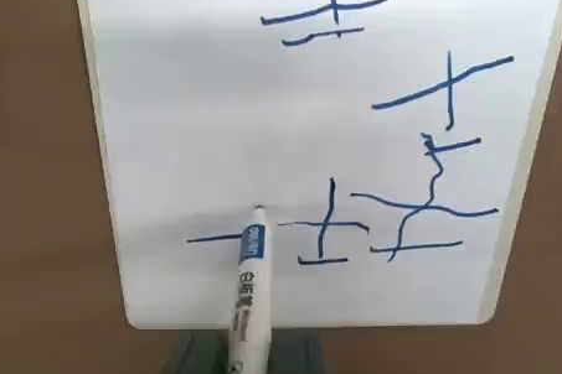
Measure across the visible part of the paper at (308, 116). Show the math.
Physical size ≈ 21.9 cm
Edge pixels: (97, 116), (541, 116)
Size in the image = 541 - 97 = 444 px
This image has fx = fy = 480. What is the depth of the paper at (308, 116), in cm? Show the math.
Depth = focal length * physical size / size in the image = 480 * 21.9 / 444 = 23.7 cm
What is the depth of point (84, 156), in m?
0.24
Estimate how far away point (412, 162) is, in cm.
24.7
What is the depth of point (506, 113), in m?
0.24
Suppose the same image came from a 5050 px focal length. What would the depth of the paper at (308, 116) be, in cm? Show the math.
Depth = focal length * physical size / size in the image = 5050 * 21.9 / 444 = 249.1 cm
